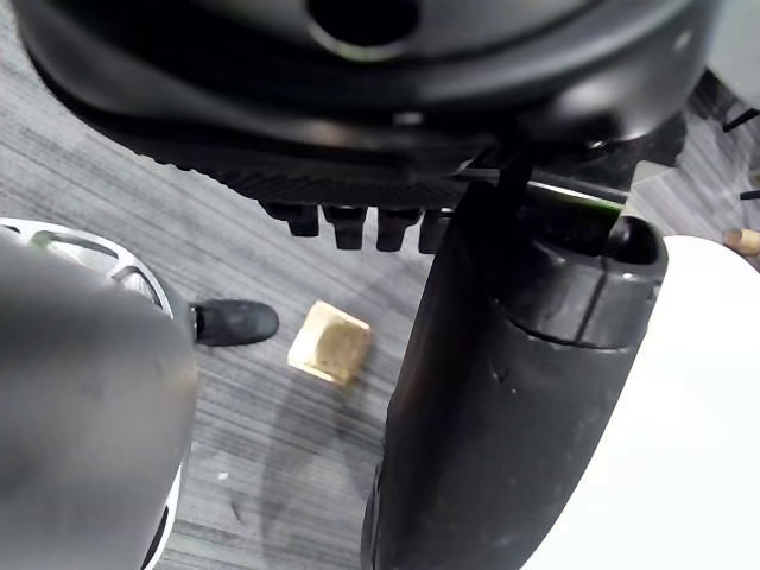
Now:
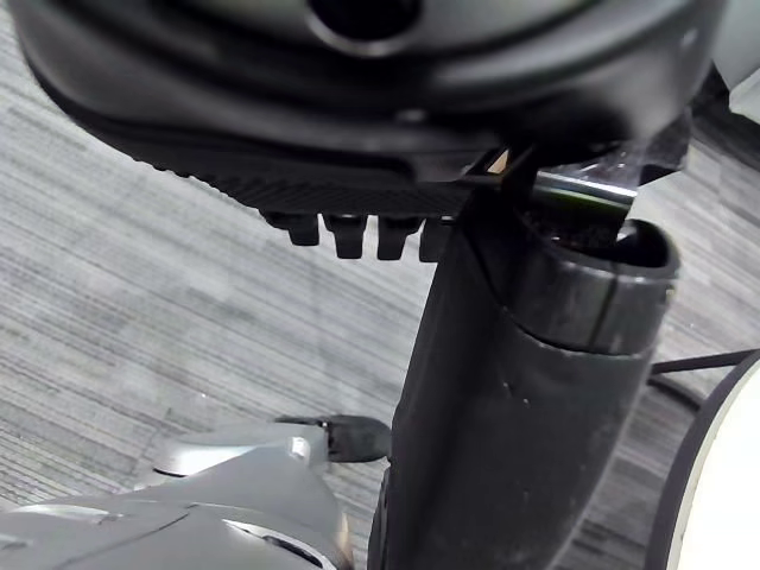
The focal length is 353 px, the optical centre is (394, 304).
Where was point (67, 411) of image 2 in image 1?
out of view
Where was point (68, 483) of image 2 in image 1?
out of view
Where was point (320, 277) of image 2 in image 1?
hidden
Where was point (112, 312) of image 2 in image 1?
out of view
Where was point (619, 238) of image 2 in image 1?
on the gripper
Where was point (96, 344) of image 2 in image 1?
out of view
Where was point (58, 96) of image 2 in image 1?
on the gripper
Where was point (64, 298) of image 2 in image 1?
out of view
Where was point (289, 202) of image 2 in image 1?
on the gripper
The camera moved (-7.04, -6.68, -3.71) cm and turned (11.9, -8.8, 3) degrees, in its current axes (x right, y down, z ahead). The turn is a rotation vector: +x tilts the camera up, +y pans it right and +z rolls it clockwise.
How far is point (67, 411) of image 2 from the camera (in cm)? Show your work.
In image 1: out of view, so can't triangulate
Estimated depth ≈ 49.6 cm
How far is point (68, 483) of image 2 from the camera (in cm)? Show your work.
In image 1: out of view, so can't triangulate
Estimated depth ≈ 48.1 cm
